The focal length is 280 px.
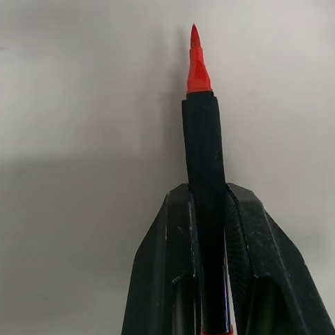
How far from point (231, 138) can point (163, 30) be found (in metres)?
0.05

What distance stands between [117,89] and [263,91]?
0.192 feet

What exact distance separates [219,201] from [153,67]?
0.06 metres

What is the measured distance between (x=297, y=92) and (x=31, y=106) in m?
0.11

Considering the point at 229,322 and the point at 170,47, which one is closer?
the point at 229,322

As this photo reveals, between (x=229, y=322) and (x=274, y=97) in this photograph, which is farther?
(x=274, y=97)

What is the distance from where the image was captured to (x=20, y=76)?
10.8 cm

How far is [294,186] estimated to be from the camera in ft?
0.35

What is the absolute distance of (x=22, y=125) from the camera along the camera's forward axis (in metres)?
0.10

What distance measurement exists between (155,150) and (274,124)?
0.05 m

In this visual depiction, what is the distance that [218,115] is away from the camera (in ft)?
0.31

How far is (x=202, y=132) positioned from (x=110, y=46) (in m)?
0.05

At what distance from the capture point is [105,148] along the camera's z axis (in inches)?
4.13

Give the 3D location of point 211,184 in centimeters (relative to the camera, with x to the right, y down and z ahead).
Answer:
(1.4, 0.6, 9.0)

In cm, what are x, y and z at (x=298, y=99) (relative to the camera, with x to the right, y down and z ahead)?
(5.4, -2.8, 11.2)

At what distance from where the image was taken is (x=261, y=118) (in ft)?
0.36

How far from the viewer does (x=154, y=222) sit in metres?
0.07

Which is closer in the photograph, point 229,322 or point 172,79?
point 229,322

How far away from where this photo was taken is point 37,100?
0.11 m

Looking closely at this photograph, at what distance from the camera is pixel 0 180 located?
0.336 feet

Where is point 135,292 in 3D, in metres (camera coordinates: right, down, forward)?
(-0.007, 0.027, 0.059)
